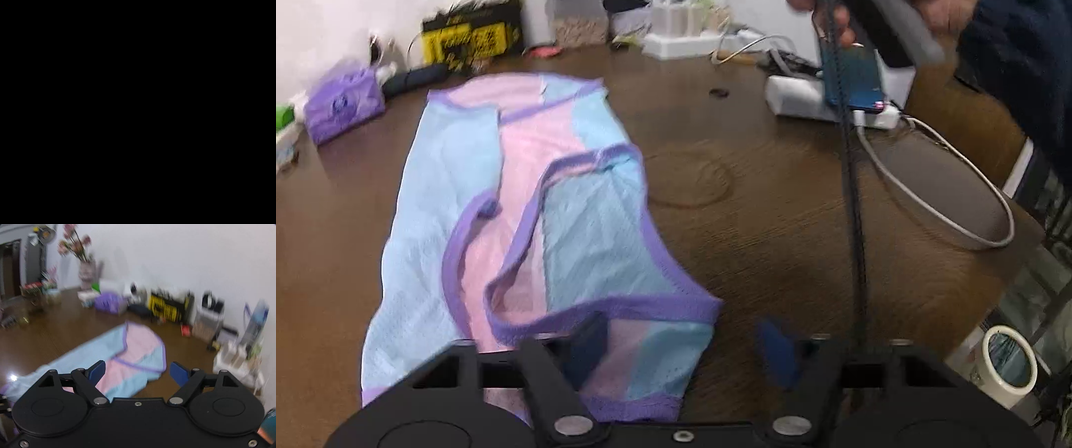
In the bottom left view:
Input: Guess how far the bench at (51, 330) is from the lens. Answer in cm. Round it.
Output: Around 41 cm.
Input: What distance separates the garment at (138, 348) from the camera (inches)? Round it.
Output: Around 16 in.
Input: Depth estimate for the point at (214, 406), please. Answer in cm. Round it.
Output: Around 5 cm.
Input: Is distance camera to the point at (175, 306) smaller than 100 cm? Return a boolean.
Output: True
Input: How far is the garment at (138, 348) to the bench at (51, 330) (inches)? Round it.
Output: Around 13 in.
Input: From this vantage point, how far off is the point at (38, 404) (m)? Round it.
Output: Around 0.04 m.
